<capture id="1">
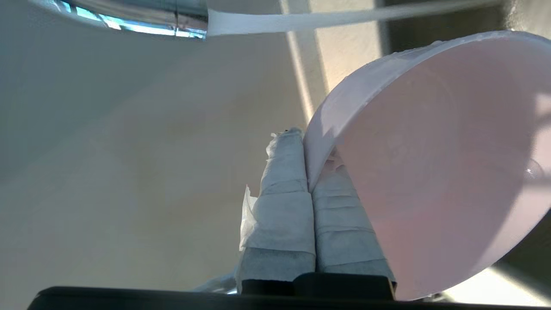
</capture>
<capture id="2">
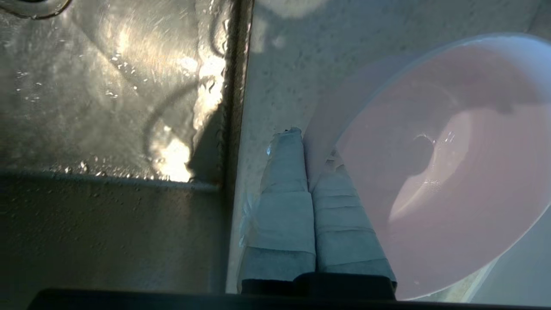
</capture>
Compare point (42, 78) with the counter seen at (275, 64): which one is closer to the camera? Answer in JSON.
{"answer": "counter seen at (275, 64)"}
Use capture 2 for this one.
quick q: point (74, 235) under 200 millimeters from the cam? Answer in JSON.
{"answer": false}
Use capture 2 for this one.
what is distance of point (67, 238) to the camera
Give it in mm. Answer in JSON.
{"answer_mm": 357}
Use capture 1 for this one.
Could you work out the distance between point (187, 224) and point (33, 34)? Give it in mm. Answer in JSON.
{"answer_mm": 359}
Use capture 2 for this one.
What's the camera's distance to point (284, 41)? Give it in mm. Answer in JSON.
{"answer_mm": 161}
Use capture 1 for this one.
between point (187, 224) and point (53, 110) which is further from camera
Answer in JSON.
{"answer": "point (187, 224)"}
